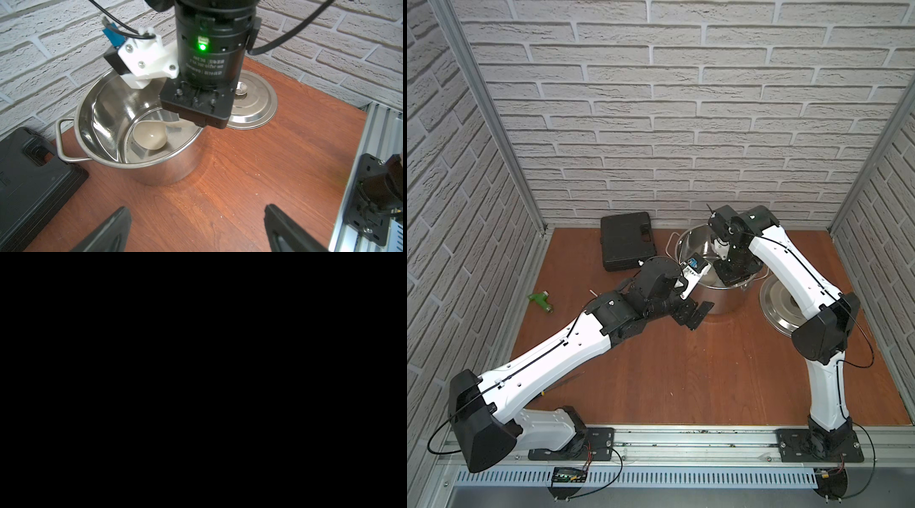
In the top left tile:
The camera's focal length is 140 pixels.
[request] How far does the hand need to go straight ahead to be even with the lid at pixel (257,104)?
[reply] 37.8 centimetres or so.
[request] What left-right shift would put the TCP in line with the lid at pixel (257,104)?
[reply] 19.1 centimetres to the right.
